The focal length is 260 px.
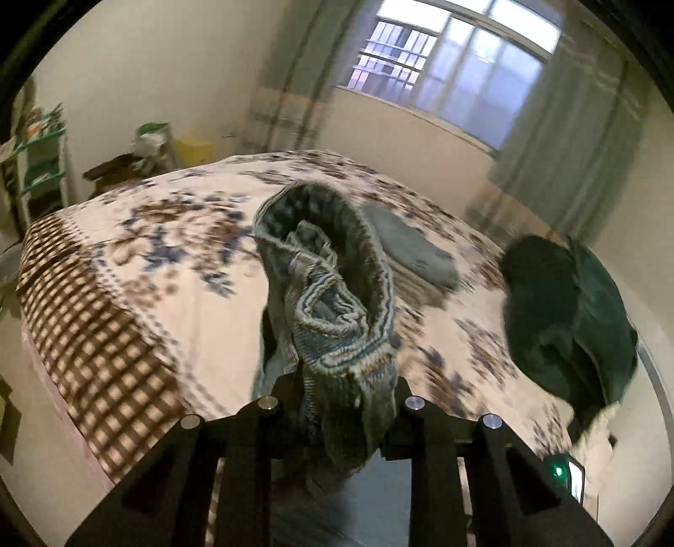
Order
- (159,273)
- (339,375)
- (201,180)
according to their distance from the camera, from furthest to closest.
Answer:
1. (201,180)
2. (159,273)
3. (339,375)

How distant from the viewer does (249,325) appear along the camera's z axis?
0.420 metres

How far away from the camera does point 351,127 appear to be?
1696 mm

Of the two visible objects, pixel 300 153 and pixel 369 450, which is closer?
pixel 369 450

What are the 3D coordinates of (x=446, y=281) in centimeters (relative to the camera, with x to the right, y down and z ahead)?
(27.8, -1.2, 63.6)

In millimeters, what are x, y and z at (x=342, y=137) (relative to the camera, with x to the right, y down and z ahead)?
(18, -1149, 1762)

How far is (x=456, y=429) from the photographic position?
6.6 centimetres

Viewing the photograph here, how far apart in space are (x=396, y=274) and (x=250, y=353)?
1.332 ft

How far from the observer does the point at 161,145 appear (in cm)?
103.4

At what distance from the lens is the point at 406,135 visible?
157.4cm

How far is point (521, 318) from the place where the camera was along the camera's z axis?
63.2 centimetres

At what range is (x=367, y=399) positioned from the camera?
6.9 cm

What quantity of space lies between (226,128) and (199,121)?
0.316 m

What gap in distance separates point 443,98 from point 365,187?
112.3cm

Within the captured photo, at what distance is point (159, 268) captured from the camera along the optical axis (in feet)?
1.383

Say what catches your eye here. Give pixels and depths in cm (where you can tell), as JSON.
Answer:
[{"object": "grey folded cloth", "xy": [409, 244], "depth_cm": 66.5}, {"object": "dark green garment", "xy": [565, 312]}, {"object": "pants", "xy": [332, 295]}]

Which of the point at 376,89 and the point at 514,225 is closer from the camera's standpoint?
the point at 514,225

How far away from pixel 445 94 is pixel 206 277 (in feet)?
6.588
